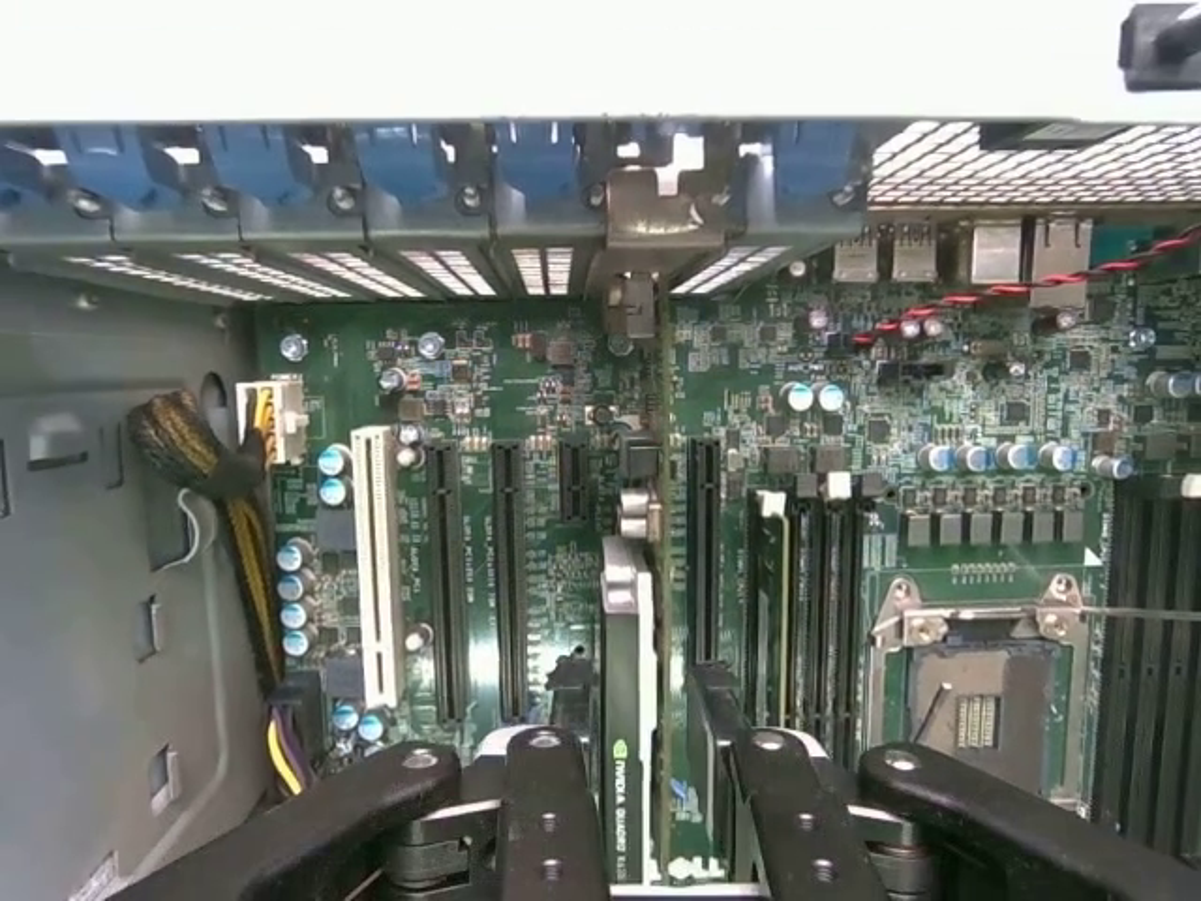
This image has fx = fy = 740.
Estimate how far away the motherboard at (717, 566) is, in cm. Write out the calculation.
Actual size ≈ 27.5 cm
Endpoints: (280, 615), (1112, 523)
Size in the image = √((1112 - 280)² + (615 - 523)²) = 837 px
Distance from the camera = focal length · actual size / size in the image = 740 · 27.5 / 837 = 24.3 cm
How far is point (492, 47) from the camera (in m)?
0.08
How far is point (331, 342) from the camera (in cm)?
22.9
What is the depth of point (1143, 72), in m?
0.08
